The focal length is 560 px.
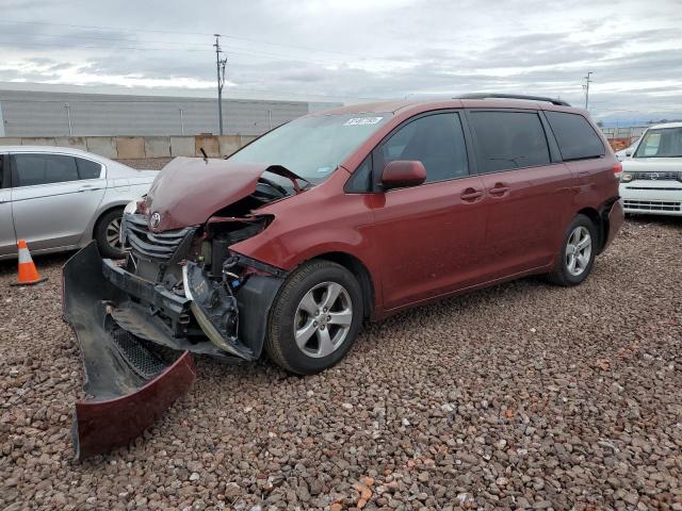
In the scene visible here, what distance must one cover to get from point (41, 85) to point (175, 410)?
60412 millimetres

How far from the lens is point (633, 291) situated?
5516mm

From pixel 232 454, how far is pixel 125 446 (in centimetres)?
57

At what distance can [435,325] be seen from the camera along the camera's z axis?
463 centimetres

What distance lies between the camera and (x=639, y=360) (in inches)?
156

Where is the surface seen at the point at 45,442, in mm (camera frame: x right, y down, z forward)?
(-1583, 1001, 2998)

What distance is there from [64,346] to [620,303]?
15.6ft

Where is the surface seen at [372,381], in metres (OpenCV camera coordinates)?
(0.21, 0.82, 3.66)

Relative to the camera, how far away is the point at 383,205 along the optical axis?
3922mm

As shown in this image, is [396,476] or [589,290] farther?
[589,290]

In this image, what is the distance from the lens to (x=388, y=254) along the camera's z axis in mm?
3967

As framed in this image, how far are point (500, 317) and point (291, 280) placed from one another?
217cm

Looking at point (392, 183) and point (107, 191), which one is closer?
point (392, 183)

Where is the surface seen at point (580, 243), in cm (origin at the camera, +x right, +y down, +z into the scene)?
(240, -12, 561)

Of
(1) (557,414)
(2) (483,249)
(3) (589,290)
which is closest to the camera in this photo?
(1) (557,414)

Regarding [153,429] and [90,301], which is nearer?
[153,429]

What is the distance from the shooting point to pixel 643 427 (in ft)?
10.2

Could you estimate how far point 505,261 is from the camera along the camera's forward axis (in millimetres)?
4824

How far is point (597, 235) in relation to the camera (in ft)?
19.1

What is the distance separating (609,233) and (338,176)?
11.5 feet

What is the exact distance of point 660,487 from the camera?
262 centimetres

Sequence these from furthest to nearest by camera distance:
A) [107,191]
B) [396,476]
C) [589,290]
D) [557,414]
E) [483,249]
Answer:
[107,191] > [589,290] > [483,249] > [557,414] > [396,476]

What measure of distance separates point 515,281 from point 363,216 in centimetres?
271
